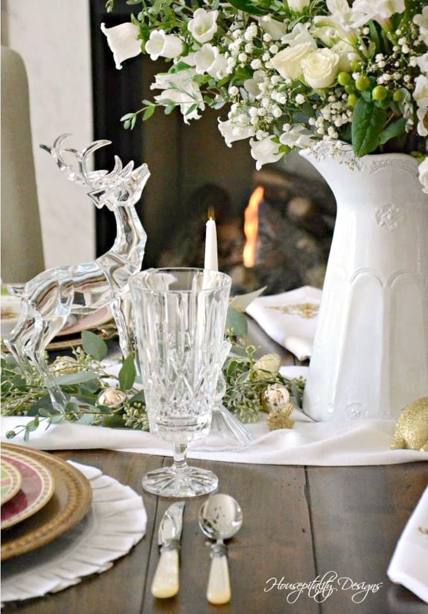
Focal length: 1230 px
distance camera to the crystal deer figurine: 51 inches
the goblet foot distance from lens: 44 inches
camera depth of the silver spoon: 40 inches
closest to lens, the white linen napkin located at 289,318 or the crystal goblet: the crystal goblet
